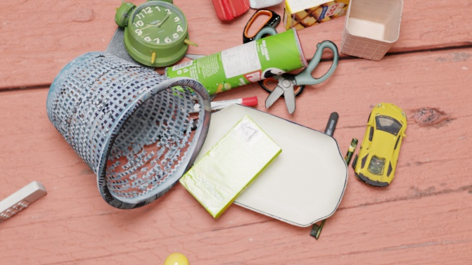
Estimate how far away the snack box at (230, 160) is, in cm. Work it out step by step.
Opposite edges: (196, 200), (264, 132)
Real size across the view ~ 15.8 cm
Apparent size = sqrt((264 - 196)**2 + (200 - 132)**2) = 96 px
Focal length ~ 650 px
Depth = focal length * real size / apparent size = 650 * 15.8 / 96 = 107.0 cm
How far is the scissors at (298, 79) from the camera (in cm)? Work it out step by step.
Opposite edges: (268, 27), (268, 108)
Real size across the view ~ 14.3 cm
Apparent size = 108 - 27 = 81 px
Depth = focal length * real size / apparent size = 650 * 14.3 / 81 = 114.8 cm
